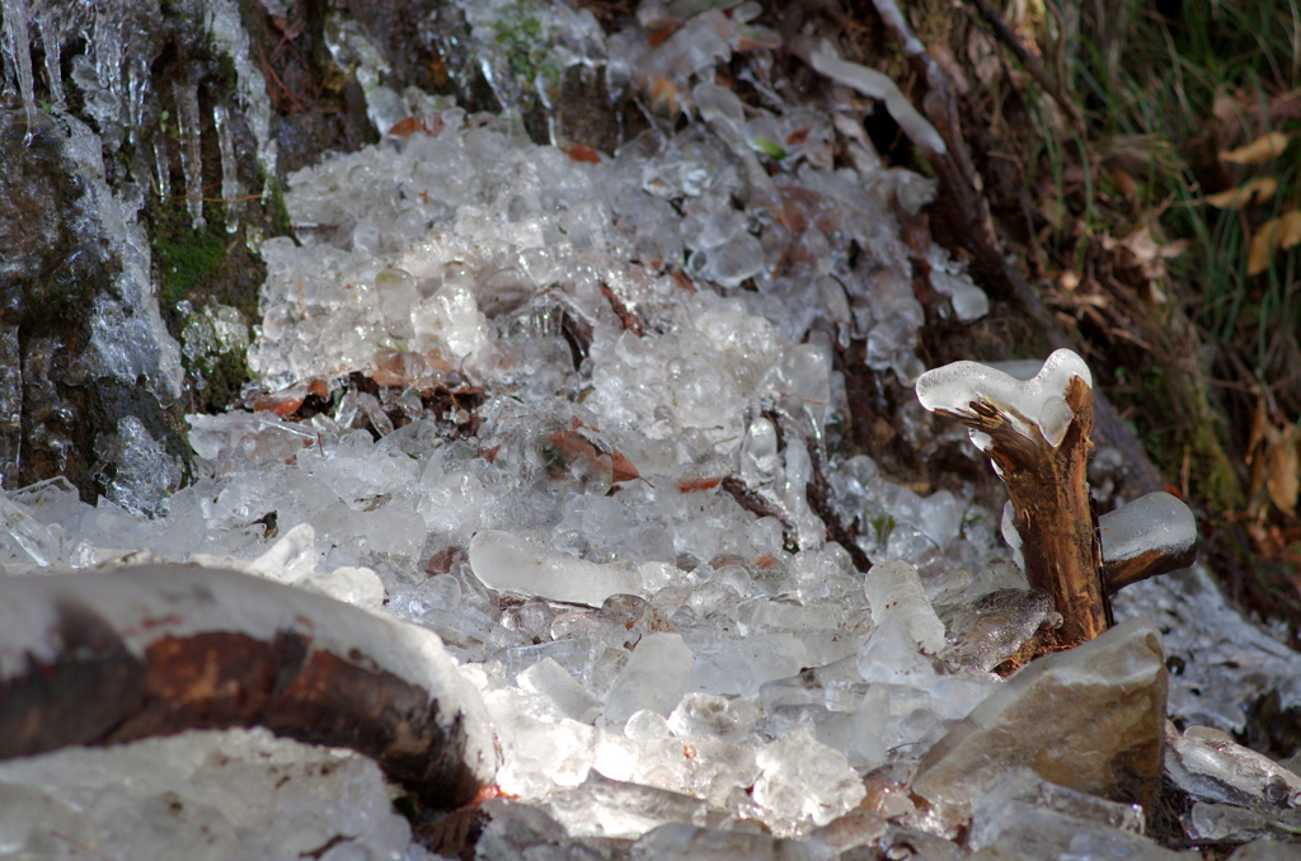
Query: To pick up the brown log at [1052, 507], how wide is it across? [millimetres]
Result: 54 millimetres
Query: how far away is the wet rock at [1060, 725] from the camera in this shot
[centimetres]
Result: 69.5 centimetres
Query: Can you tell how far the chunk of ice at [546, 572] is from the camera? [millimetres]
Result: 888 millimetres
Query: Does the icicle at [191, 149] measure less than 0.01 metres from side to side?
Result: no
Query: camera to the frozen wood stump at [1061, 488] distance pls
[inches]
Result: 32.8 inches
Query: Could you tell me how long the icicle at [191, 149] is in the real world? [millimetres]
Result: 149 millimetres
